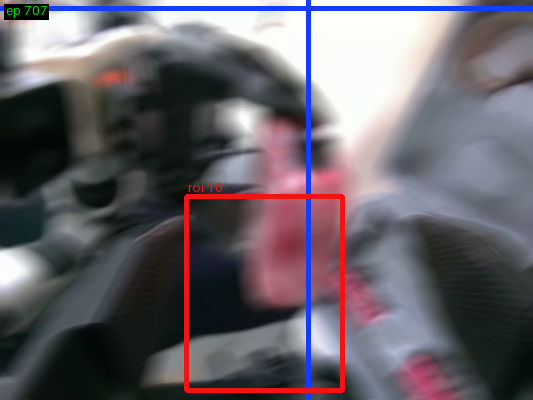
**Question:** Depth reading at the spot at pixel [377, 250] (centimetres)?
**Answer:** 24.1 cm from the camera.

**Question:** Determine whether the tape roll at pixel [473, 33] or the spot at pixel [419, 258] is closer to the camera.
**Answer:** The spot at pixel [419, 258] is closer to the camera.

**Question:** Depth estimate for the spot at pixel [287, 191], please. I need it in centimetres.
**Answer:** Close to 8.6 cm.

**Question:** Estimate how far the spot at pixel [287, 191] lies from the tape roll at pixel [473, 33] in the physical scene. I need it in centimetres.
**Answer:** I get 17.1 cm.

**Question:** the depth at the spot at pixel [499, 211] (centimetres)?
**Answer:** The spot at pixel [499, 211] sits about 17.0 cm away.

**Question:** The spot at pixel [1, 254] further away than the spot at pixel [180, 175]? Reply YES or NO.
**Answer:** YES.

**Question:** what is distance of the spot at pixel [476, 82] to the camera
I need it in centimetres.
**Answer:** I'd estimate 17.8 cm.

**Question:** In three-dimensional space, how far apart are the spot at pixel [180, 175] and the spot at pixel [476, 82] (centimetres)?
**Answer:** About 16.9 cm.

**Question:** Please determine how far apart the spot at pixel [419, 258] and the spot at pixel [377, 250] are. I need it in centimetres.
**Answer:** I'd say 15.4 cm.

